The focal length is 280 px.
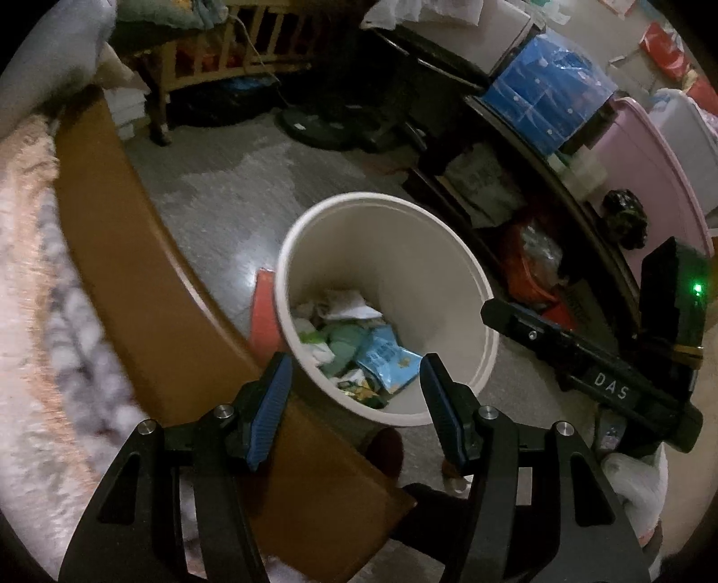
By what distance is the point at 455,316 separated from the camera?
39.4 cm

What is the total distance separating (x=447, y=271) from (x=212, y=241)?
0.546 metres

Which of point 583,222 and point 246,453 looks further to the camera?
point 583,222

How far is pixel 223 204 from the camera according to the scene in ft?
2.199

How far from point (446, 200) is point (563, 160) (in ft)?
1.459

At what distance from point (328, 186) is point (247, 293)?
44.7cm

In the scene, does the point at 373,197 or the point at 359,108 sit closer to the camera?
the point at 373,197

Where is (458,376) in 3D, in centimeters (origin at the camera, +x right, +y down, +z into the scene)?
(12.2, 9.8, 30.1)

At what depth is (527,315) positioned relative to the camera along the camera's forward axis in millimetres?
213

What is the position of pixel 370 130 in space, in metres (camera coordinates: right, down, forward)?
(0.063, -0.687, 1.019)

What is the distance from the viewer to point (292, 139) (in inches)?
34.90

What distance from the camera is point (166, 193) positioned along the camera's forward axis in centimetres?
61.2

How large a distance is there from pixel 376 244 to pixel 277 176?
20.99 inches

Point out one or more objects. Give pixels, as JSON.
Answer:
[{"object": "trash", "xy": [359, 345]}]

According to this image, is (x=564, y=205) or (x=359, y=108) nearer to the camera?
(x=564, y=205)

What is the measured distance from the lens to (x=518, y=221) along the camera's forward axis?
2.707 ft

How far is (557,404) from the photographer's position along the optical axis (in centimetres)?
79.4

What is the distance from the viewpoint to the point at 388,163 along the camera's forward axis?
1014mm
